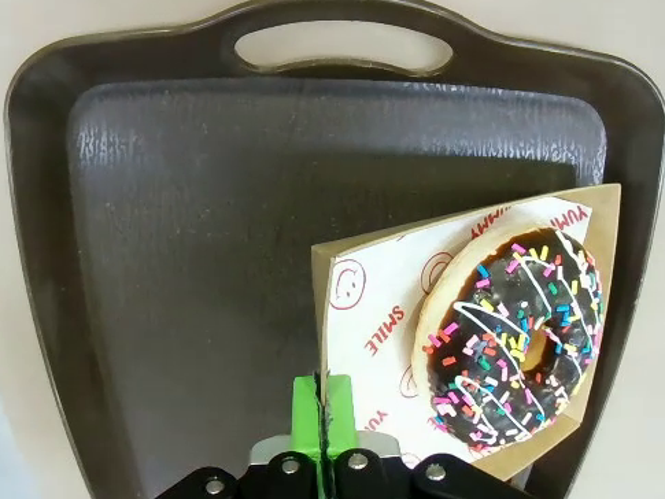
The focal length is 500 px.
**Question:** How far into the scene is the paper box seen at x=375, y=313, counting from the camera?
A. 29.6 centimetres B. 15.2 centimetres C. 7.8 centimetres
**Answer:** B

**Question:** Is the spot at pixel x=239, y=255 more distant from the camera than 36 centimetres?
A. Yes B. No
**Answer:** B

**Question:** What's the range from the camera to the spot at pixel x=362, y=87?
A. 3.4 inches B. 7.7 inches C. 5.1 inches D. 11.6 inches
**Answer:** B

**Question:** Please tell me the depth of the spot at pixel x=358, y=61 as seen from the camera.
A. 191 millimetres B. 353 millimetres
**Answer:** A

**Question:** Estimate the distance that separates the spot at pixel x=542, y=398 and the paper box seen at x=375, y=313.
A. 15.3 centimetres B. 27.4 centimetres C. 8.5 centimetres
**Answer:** C

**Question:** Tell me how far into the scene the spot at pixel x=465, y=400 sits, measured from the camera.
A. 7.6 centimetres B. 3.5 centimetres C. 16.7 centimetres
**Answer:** C

